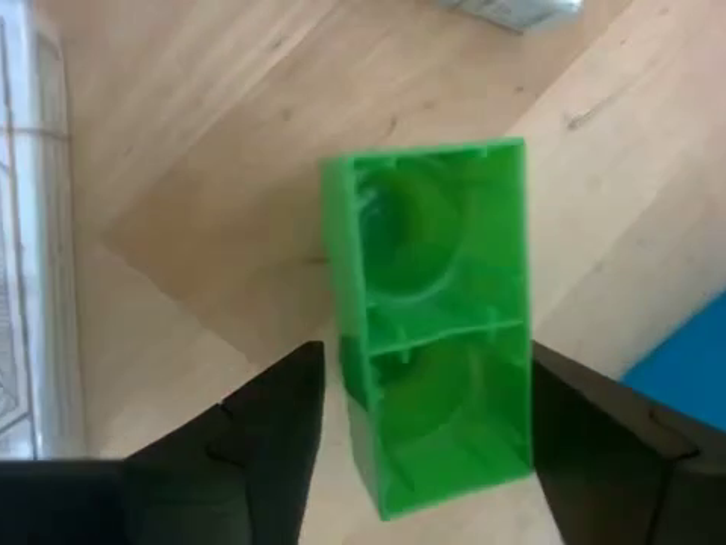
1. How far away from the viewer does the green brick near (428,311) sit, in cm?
9.8 cm
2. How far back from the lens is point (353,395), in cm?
10.3 cm
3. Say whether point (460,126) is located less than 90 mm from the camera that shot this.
no
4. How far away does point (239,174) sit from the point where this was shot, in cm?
10.6 cm
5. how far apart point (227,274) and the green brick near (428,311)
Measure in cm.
4.5 cm
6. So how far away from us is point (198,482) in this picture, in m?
0.048 m
